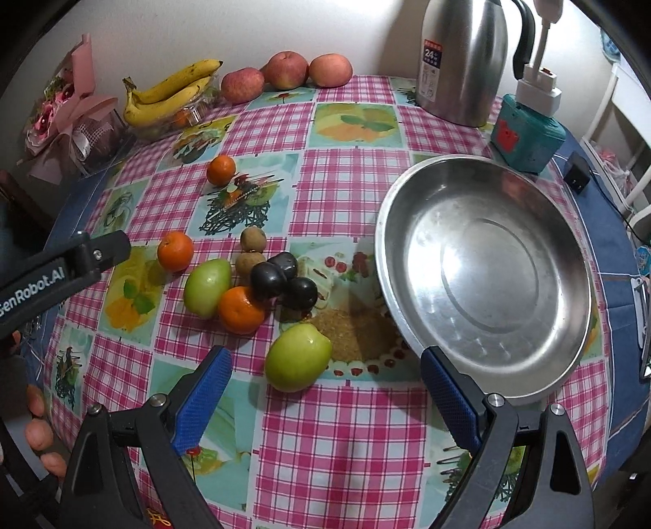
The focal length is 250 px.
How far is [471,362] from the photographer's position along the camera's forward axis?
0.542 feet

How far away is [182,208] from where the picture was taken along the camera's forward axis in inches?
10.33

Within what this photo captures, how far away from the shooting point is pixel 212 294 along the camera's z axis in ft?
0.60

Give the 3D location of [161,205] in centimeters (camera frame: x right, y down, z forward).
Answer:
(-21.9, -10.0, 27.2)

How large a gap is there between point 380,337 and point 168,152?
416 millimetres

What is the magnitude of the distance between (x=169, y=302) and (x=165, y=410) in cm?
18.7

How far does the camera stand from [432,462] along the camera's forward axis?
0.444ft

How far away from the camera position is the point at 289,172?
0.853 ft

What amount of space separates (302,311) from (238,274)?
0.207 ft

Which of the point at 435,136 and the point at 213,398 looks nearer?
the point at 213,398

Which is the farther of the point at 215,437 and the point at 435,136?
the point at 435,136

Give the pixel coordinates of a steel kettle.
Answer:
[462,61]

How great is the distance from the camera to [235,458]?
15.1 centimetres

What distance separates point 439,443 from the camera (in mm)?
142

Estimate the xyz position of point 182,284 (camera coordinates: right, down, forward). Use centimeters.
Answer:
(-14.2, 0.5, 22.2)

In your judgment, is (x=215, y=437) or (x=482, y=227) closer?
(x=215, y=437)

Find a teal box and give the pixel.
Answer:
(527, 134)

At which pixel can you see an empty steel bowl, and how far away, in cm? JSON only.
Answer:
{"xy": [483, 260], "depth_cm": 19.8}

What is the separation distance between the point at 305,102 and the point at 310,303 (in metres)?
0.32

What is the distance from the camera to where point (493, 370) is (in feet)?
0.52
